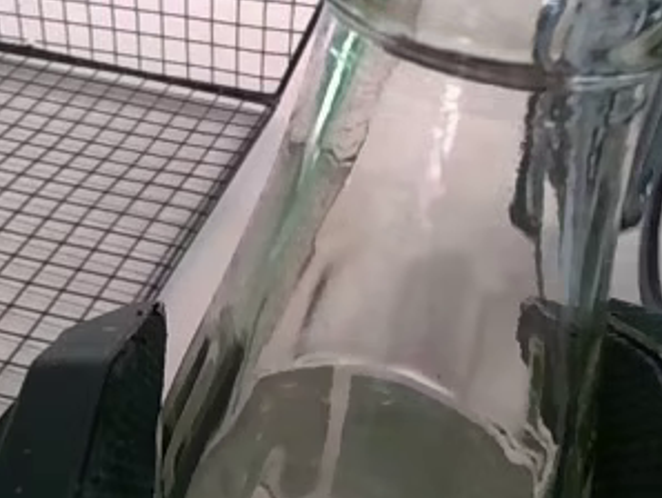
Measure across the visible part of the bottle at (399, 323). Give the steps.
True span ≈ 4.0 cm
Endpoints: (225, 279), (591, 372)
Span in pixels = √((591 − 225)² + (372 − 279)²) = 378 px
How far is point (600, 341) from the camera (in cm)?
8.8
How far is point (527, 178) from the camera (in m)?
0.081
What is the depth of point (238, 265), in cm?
9.9
